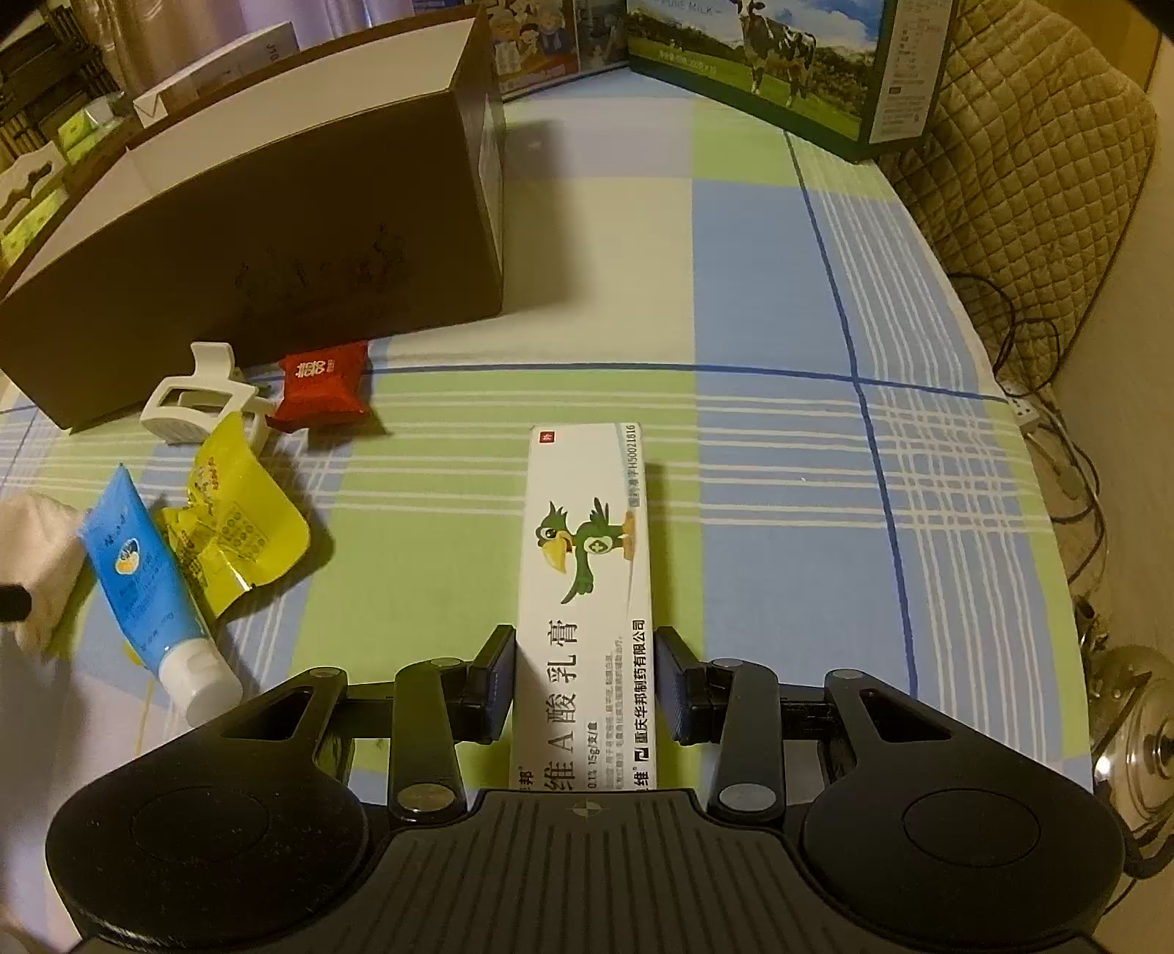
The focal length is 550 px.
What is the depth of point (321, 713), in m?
0.072
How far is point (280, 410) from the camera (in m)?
0.213
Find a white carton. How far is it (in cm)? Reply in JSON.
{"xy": [585, 726], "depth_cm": 12.5}
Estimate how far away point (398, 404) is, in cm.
23.9
